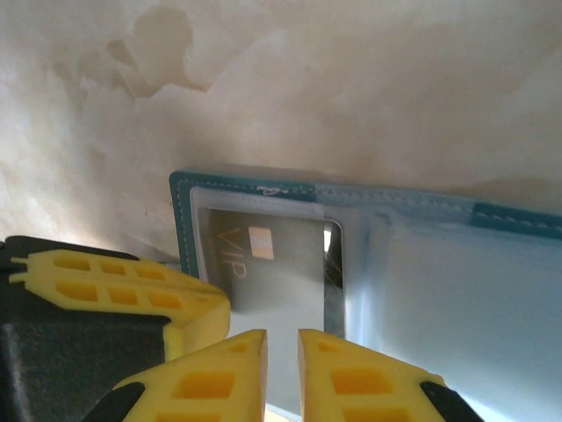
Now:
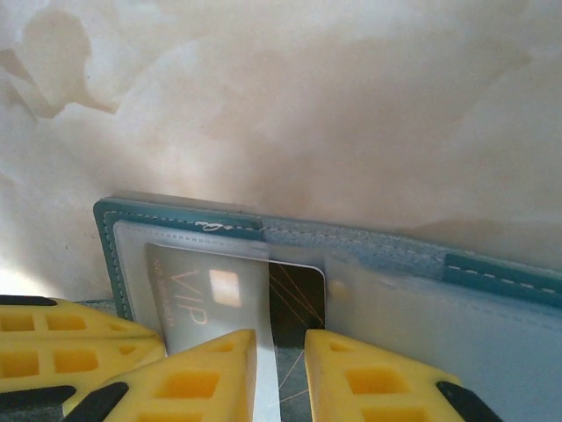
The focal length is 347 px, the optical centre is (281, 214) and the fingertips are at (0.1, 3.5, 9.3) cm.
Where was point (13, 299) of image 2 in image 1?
[106, 252]
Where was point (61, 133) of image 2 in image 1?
[154, 110]
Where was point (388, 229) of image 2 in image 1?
[442, 188]
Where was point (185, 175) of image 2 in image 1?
[265, 145]
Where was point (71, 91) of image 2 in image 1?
[170, 74]
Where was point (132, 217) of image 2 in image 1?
[202, 185]
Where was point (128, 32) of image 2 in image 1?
[227, 22]
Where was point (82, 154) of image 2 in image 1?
[171, 128]
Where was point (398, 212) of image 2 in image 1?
[454, 172]
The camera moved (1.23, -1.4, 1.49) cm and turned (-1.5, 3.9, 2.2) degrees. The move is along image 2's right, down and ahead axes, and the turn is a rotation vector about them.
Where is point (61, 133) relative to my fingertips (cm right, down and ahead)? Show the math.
Match in image 1: (154, 110)
Lens distortion: small
Without the rotation = (154, 110) rotated by (1.5, -3.9, -2.2) degrees = (121, 103)
Parallax in x = 121 - 61 = 60 px
Pixels from centre = 121 - 281 = -160 px
Depth = (focal length · move right - pixels from centre · move ahead) / parallax = (347 · 1.23 - (-160) · 1.49) / 60 = (426.81 - (-238.4)) / 60 = 665.21 / 60 = 11.1 cm
Right of the camera = (x - centre x) · depth / focal length = (61 - 281) · 11.1 / 347 = -7.0 cm
Down from the camera = (y - centre y) · depth / focal length = (133 - 214) · 11.1 / 347 = -2.6 cm
Offset = (right, down, depth) - fingertips = (-7.0, -2.6, 11.1) - (0.1, 3.5, 9.3) = (-7.1, -6.1, 1.8) cm
Between the fingers? no
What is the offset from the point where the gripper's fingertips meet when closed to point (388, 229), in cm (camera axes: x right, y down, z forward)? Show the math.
Match in image 1: (442, 188)
Lens distortion: small
Without the rotation = (442, 188) rotated by (1.5, -3.9, -2.2) degrees = (413, 174)
Parallax in y = 174 - 229 = -55 px
Pixels from centre = 174 - 214 = -40 px
Depth = (focal length · move down - pixels from centre · move ahead) / parallax = (347 · (-1.4) - (-40) · 1.49) / (-55) = (-485.8 - (-59.6)) / (-55) = -426.2 / (-55) = 7.7 cm
Right of the camera = (x - centre x) · depth / focal length = (388 - 281) · 7.7 / 347 = 2.4 cm
Down from the camera = (y - centre y) · depth / focal length = (229 - 214) · 7.7 / 347 = 0.3 cm
Offset = (right, down, depth) - fingertips = (2.4, 0.3, 7.7) - (0.1, 3.5, 9.3) = (2.3, -3.2, -1.6) cm
Between the fingers? no
